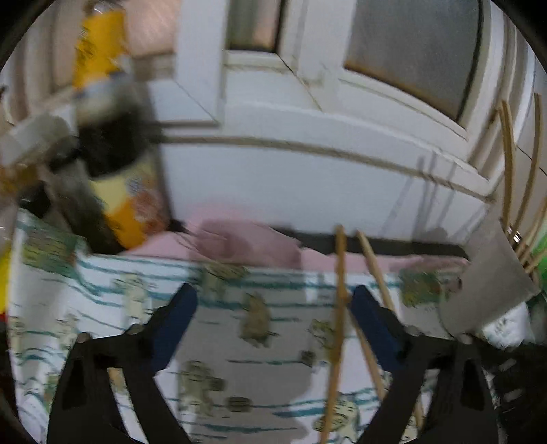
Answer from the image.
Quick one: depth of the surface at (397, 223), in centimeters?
22.8

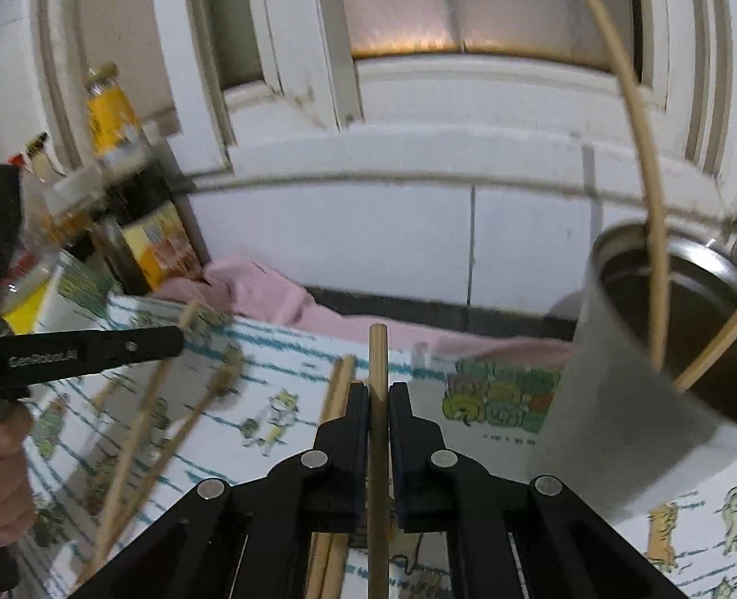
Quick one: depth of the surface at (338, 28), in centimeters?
18.6

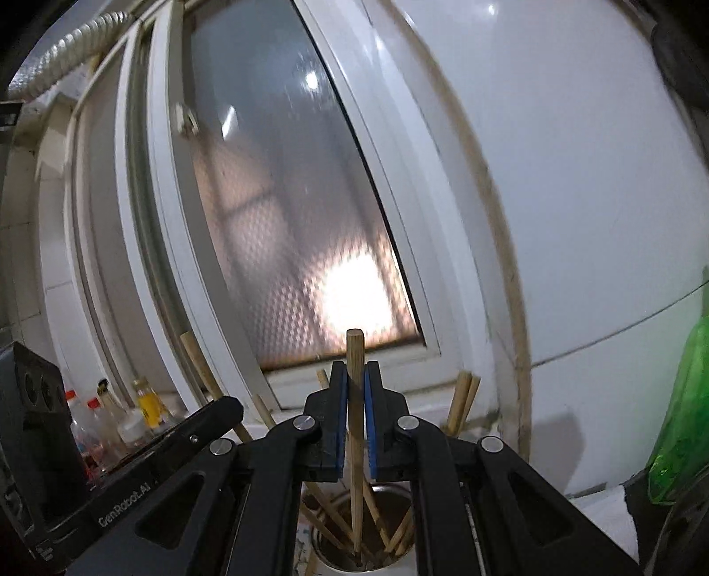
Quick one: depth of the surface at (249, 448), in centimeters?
6.7

